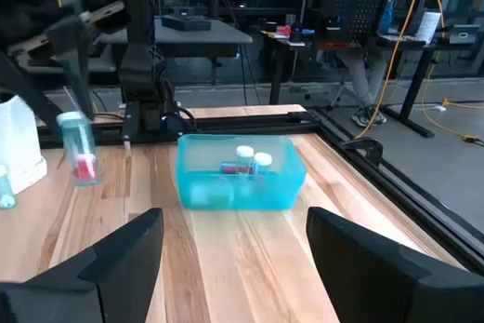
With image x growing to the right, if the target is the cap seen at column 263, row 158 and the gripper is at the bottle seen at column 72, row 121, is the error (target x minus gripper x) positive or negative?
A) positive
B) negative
A)
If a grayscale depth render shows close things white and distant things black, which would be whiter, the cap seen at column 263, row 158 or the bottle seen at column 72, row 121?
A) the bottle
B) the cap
A)
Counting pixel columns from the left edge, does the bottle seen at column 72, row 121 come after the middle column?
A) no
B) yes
A)
